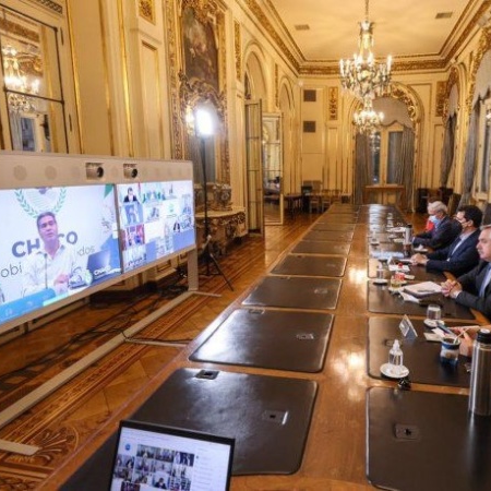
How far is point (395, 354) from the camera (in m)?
1.411
